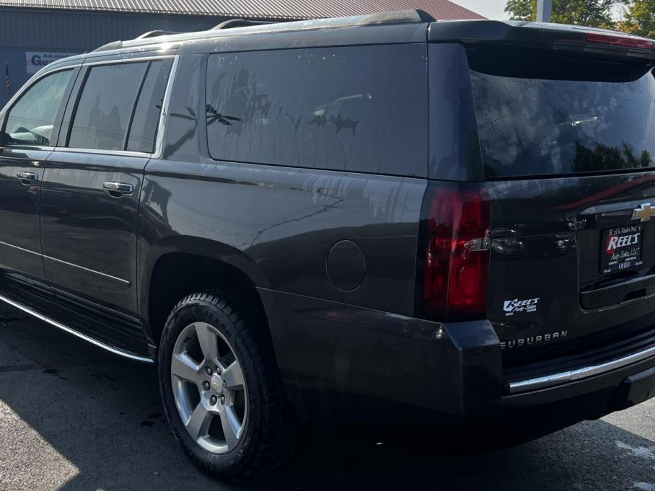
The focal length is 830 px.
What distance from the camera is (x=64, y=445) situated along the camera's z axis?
3804 mm

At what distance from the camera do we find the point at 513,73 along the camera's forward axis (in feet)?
9.62

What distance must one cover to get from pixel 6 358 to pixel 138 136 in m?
1.94

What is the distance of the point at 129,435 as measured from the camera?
3971 millimetres

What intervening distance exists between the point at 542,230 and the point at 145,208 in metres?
1.82

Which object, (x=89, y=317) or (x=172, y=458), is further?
(x=89, y=317)

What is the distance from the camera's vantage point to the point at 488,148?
9.04 feet

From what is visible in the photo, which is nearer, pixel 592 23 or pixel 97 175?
pixel 97 175

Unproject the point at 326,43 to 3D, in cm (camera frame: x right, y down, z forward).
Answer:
(-1, -77, 317)

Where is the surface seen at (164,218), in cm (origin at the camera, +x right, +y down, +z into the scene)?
(-72, -12, 362)

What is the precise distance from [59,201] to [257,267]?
68.0 inches

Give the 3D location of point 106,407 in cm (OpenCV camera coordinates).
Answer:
(-117, 85, 432)

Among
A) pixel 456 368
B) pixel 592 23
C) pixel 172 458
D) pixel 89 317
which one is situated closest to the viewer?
pixel 456 368

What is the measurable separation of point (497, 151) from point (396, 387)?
0.85 m

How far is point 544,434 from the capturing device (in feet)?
9.64

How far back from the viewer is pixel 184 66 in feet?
12.6

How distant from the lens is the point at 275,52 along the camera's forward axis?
3386 mm

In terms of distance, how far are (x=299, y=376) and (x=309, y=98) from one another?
3.46 ft

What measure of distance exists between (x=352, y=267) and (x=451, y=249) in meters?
0.37

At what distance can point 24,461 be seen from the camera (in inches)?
143

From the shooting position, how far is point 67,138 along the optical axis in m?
4.53

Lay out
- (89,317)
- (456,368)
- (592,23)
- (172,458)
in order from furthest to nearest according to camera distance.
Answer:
(592,23), (89,317), (172,458), (456,368)

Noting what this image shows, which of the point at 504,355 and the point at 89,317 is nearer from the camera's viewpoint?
the point at 504,355
